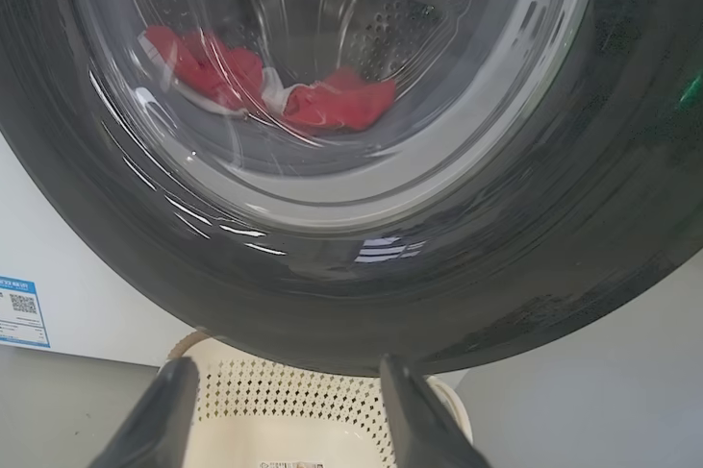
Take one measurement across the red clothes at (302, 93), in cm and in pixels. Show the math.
True span ≈ 19.1 cm
Endpoints: (163, 60), (382, 112)
Apparent span = √((382 − 163)² + (112 − 60)²) = 225 px
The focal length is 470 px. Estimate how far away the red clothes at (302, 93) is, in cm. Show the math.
Depth = focal length × true span / apparent span = 470 × 19.1 / 225 = 39.9 cm
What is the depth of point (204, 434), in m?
0.55
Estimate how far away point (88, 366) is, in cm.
59.4
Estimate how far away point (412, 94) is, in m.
0.39
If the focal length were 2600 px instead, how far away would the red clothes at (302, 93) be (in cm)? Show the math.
Depth = focal length × true span / apparent span = 2600 × 19.1 / 225 = 220.7 cm
